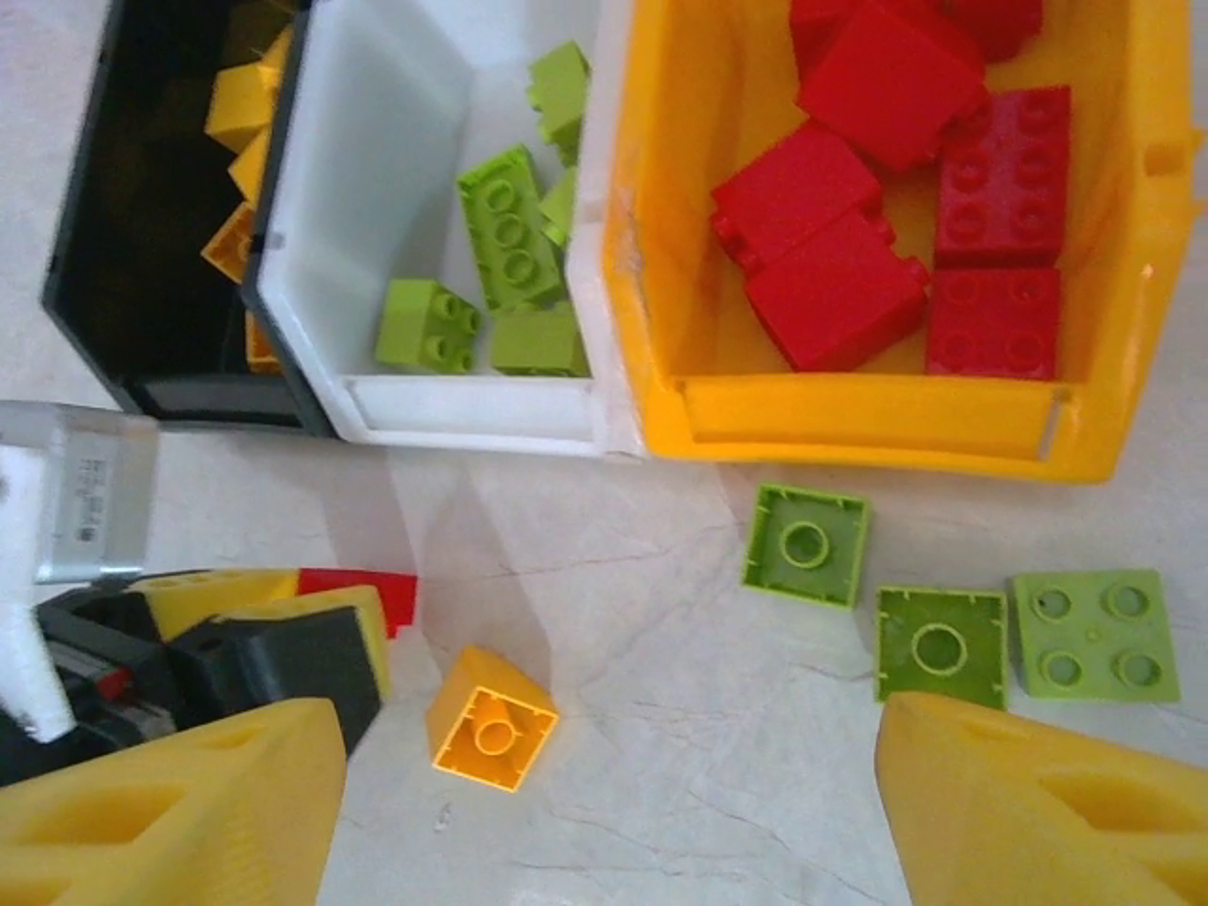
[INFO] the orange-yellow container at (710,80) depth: 229 mm.
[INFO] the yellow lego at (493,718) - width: 39 mm.
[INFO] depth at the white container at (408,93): 282 mm.
